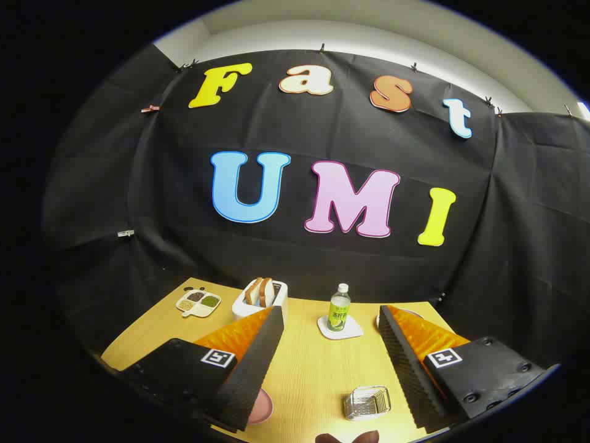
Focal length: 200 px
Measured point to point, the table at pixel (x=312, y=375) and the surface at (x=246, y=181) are 80 centimetres apart.
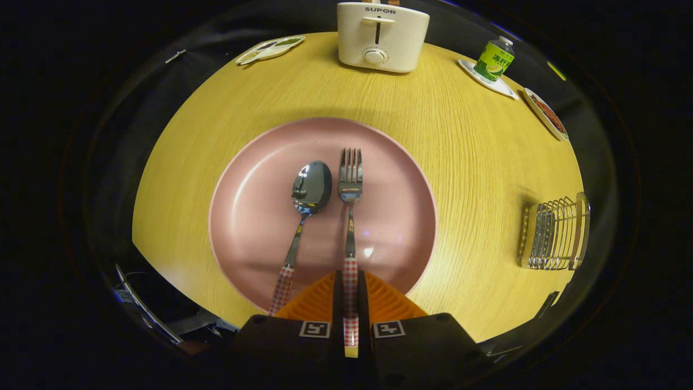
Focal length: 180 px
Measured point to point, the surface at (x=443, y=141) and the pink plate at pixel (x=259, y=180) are 22 centimetres apart.
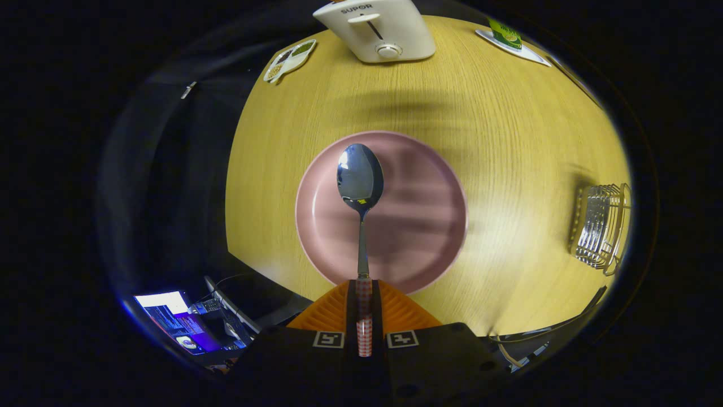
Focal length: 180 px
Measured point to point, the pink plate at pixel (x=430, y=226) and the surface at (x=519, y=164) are 14 centimetres apart.
